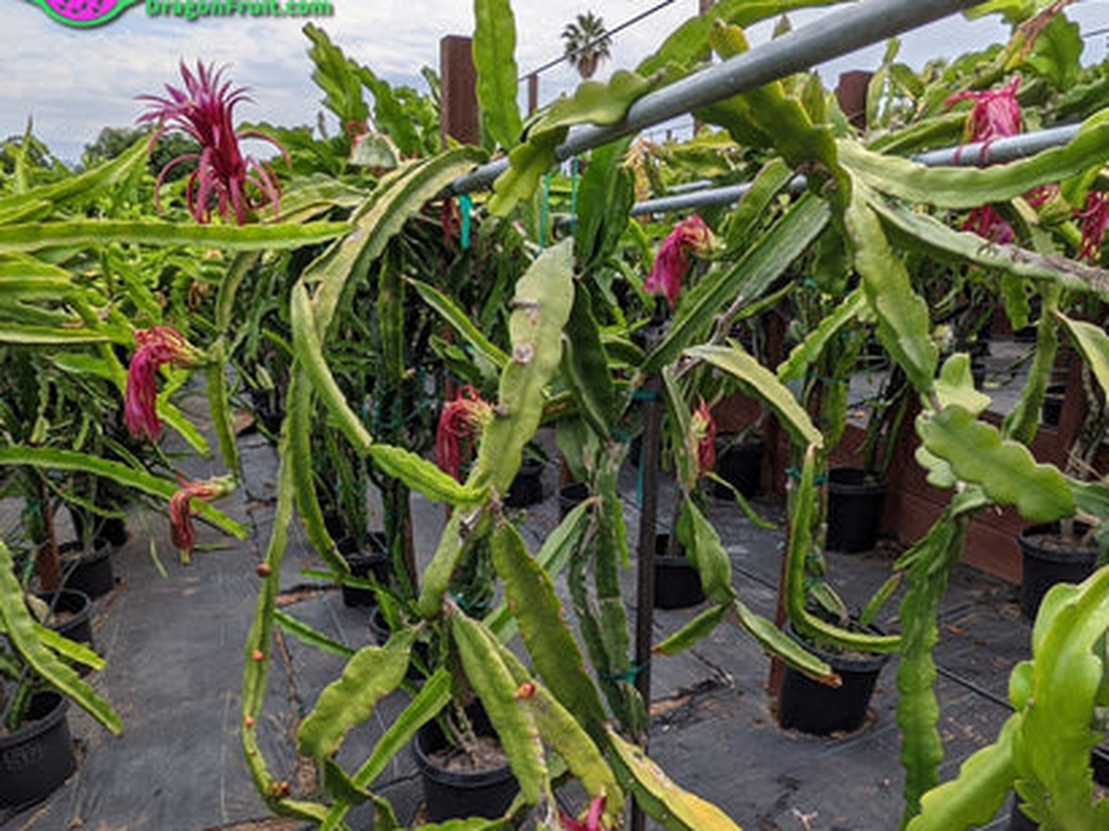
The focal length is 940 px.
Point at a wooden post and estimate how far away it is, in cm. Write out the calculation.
Location: (460, 93)
Edges: (454, 36), (462, 141)
Apparent size = √((462 - 454)² + (141 - 36)²) = 105 px
True size ≈ 25.0 cm
Depth = focal length × true size / apparent size = 940 × 25.0 / 105 = 223.8 cm
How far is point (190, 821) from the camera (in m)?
2.671
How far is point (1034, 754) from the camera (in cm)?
96.0
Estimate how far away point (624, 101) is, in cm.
112.3
